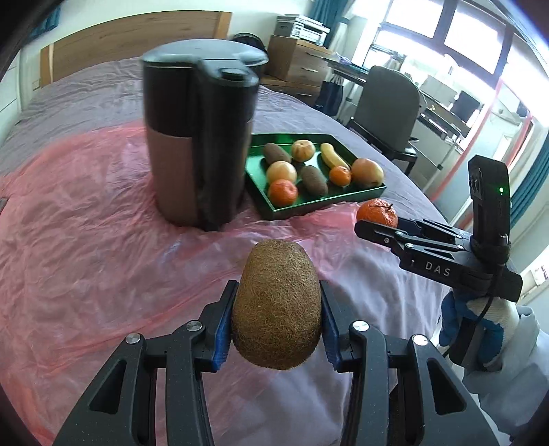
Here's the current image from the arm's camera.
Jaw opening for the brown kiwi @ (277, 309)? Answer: 0.041 m, roughly.
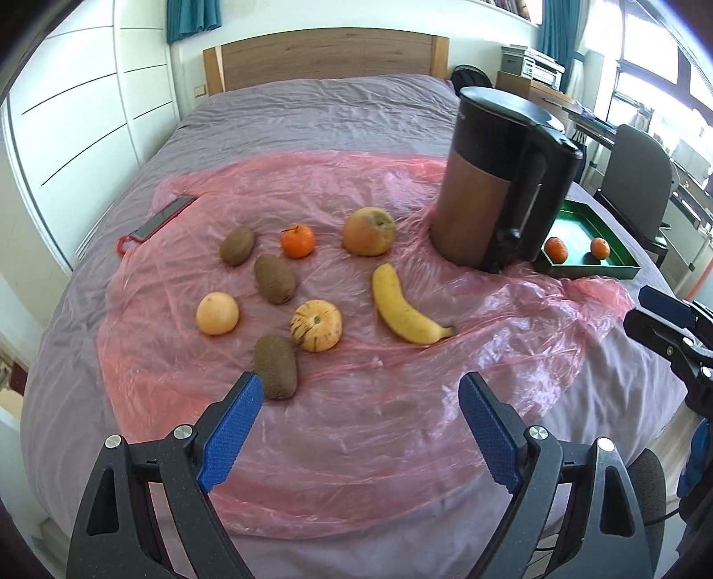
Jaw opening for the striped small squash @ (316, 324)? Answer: 0.053 m, roughly.
